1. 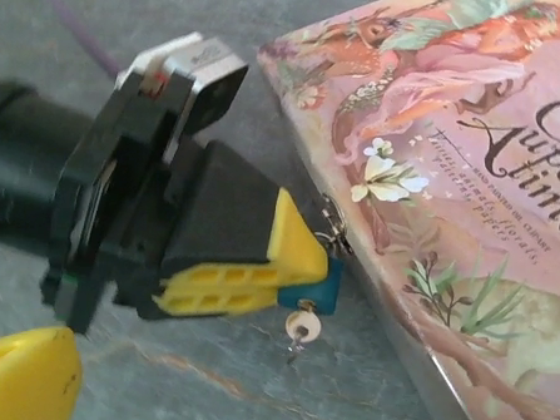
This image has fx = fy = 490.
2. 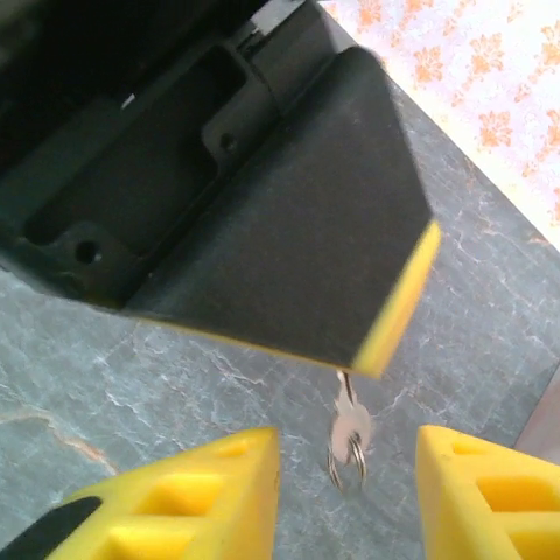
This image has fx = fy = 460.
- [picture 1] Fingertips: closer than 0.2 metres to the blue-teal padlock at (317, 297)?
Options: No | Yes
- Yes
